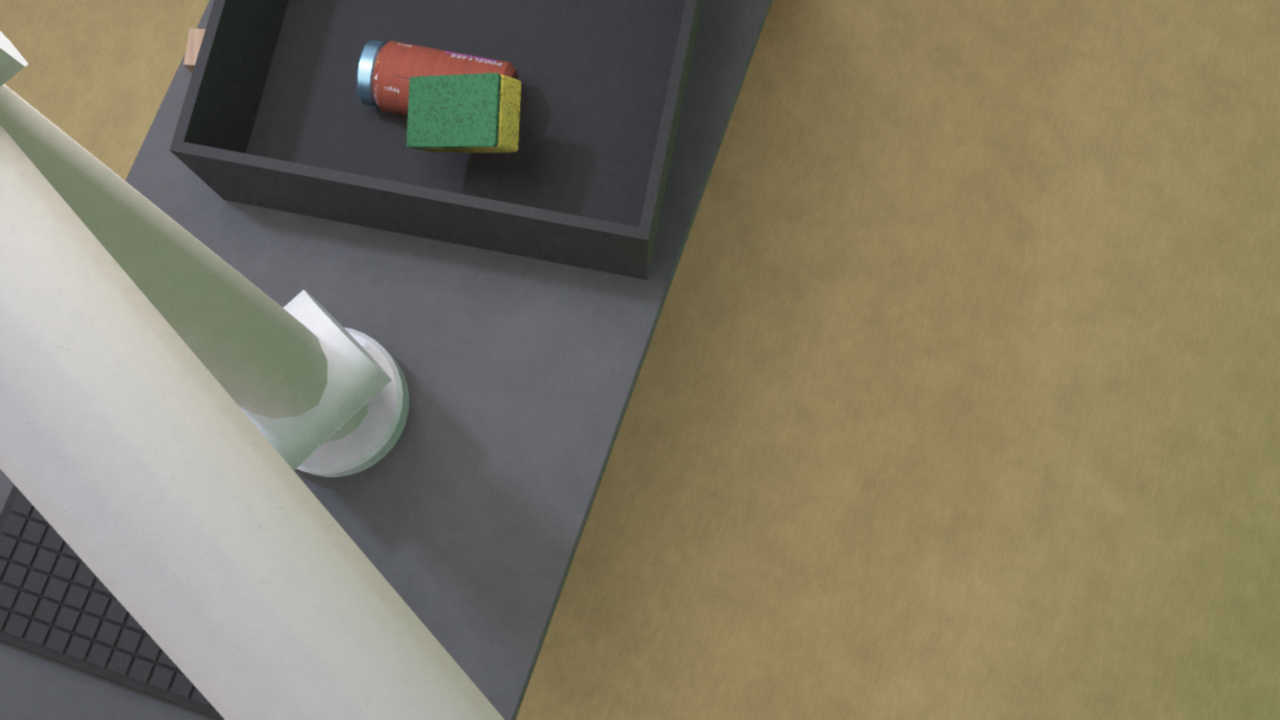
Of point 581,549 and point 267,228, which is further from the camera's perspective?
point 581,549

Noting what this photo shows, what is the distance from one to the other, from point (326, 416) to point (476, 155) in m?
0.31

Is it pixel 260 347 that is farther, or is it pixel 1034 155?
pixel 1034 155

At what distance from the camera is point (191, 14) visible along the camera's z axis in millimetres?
1768

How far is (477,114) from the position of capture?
0.91m

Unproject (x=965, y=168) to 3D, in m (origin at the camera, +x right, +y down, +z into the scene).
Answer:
(0.511, -0.300, 1.716)

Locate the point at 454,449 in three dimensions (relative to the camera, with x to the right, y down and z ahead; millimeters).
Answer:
(-164, 79, 969)

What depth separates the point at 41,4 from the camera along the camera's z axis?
1.77 m

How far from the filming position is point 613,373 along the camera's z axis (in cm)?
98.3

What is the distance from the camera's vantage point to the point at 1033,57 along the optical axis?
1753mm

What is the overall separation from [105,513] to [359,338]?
589 millimetres

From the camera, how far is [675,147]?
1025 mm

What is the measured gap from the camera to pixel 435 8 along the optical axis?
41.34 inches

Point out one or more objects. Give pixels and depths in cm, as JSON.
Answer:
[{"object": "sponge", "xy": [464, 113], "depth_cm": 91.3}]

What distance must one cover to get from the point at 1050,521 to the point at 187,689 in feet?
3.95

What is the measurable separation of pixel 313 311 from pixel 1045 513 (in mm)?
1181

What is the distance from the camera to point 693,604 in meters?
1.58
